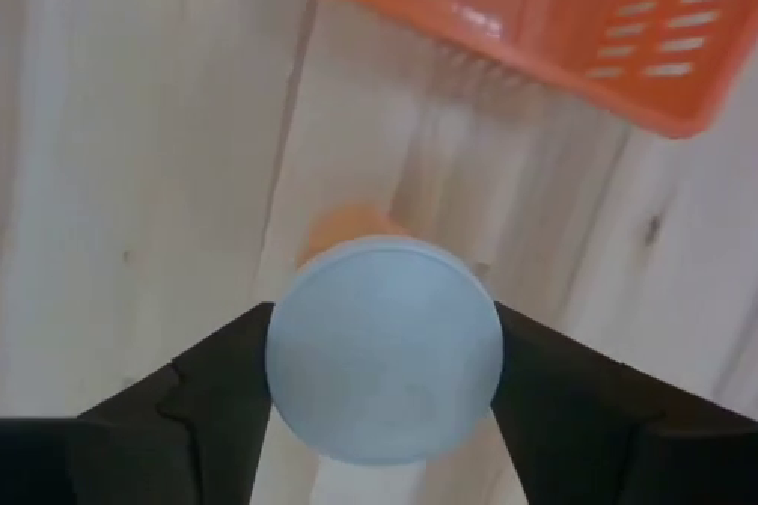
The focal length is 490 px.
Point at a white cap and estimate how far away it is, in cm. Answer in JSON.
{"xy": [299, 356], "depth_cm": 8.9}
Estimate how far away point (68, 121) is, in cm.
17.3
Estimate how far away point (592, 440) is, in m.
0.06
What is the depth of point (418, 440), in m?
0.09
